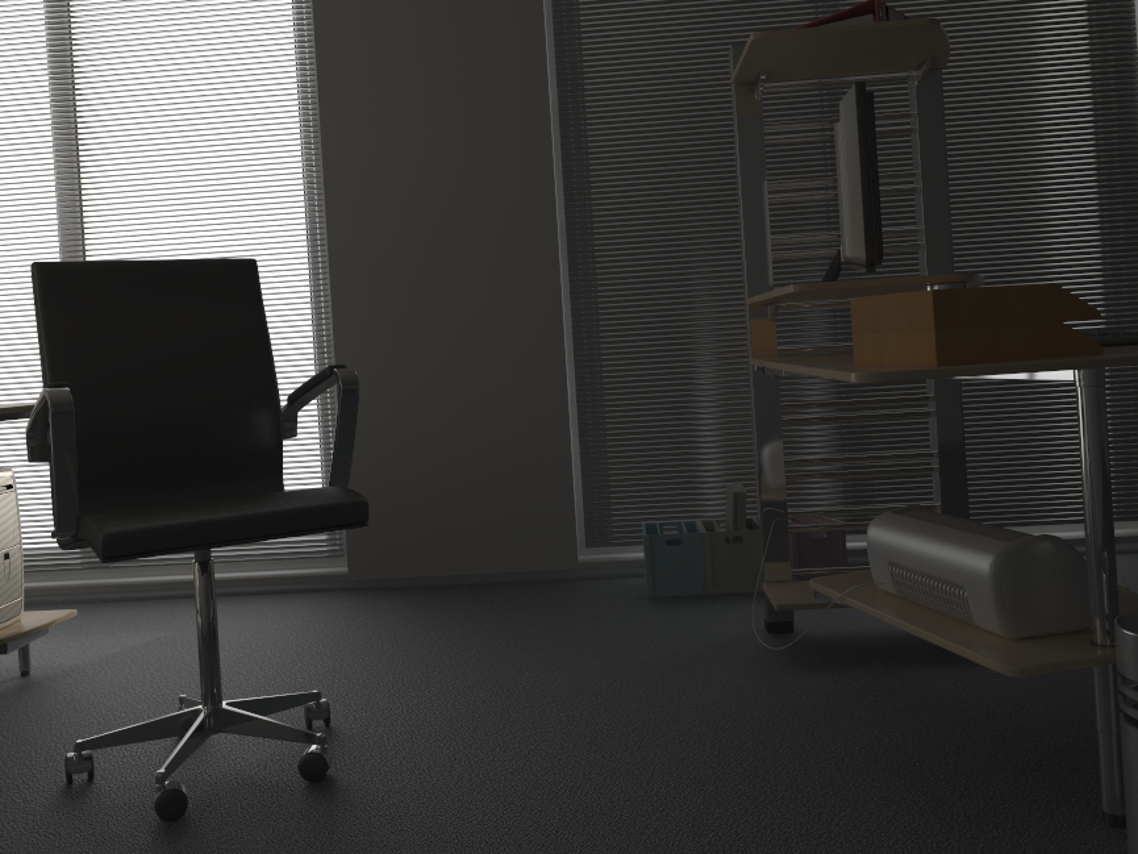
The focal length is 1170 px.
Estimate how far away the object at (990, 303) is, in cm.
191.5
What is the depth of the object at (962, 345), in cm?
191.5
